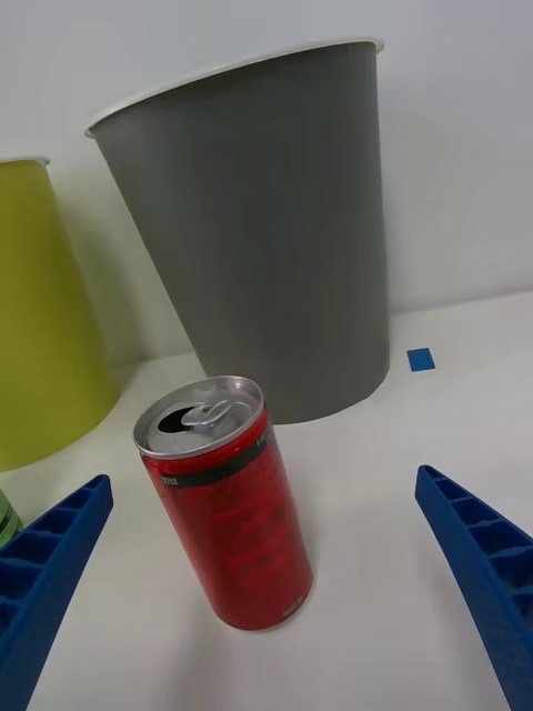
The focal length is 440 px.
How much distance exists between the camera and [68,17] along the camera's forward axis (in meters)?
0.376

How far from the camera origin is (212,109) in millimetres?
222

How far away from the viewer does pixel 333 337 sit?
301 mm

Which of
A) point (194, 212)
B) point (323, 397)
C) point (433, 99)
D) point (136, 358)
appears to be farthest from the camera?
point (136, 358)

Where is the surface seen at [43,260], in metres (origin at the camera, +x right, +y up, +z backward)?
(-0.178, 0.077, -0.348)

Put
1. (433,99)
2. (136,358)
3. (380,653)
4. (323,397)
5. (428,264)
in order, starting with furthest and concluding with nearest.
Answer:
(136,358) → (428,264) → (433,99) → (323,397) → (380,653)

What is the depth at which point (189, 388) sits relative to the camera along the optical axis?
7.50 inches

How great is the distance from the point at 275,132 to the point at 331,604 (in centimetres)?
23.6

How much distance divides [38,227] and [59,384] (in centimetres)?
13.1

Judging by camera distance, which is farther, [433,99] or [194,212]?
[433,99]

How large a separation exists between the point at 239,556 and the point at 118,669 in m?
0.088

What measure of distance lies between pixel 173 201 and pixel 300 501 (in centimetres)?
19.2

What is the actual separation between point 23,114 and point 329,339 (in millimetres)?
371

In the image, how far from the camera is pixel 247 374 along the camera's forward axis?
1.042ft

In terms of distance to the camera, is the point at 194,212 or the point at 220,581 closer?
the point at 220,581

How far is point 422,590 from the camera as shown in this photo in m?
0.191

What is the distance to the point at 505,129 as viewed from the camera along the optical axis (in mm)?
377

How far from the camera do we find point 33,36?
0.385 metres

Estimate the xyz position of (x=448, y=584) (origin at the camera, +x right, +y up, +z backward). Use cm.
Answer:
(8.1, -10.0, -19.0)

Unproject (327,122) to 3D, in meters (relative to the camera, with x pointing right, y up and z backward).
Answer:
(0.034, 0.129, -0.239)

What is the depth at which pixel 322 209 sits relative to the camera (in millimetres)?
260

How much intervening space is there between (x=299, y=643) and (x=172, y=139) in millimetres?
252

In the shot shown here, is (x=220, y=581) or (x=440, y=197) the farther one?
(x=440, y=197)
